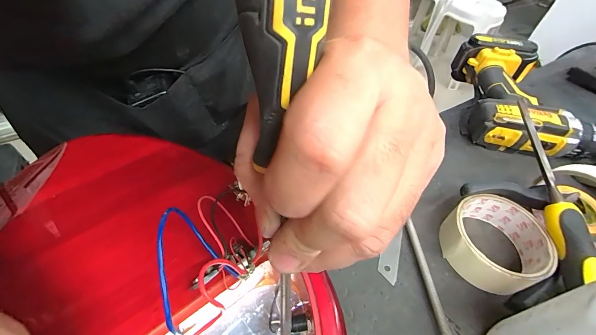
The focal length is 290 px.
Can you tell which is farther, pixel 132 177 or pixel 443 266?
pixel 443 266

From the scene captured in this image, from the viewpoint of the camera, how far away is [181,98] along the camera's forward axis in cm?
37.7

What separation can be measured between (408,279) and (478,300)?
0.064 m

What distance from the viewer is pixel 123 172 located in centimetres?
25.4

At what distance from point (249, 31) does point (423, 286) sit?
10.29 inches

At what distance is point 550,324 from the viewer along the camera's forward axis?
175mm

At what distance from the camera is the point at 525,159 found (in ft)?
1.212

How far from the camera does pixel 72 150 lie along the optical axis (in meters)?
0.263

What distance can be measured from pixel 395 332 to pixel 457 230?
0.107 m

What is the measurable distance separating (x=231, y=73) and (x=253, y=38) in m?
0.310

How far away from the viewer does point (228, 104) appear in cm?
41.4

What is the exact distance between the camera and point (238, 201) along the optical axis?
23.4 cm

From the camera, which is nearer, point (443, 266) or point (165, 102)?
point (443, 266)

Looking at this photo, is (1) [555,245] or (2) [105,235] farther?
(1) [555,245]

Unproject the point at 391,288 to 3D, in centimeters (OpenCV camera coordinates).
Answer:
(8.5, 10.9, 26.1)

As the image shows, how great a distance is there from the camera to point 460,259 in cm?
26.7

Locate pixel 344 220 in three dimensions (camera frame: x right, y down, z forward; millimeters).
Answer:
(14, 17, 89)

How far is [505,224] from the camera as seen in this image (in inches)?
11.95

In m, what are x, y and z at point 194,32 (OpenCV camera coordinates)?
(-0.113, -0.147, 0.315)

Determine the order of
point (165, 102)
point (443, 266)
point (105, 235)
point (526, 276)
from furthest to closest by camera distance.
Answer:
point (165, 102)
point (443, 266)
point (526, 276)
point (105, 235)

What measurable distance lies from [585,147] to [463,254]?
0.824ft

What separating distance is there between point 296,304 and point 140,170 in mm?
177

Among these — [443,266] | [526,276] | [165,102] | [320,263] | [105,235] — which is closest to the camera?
[320,263]
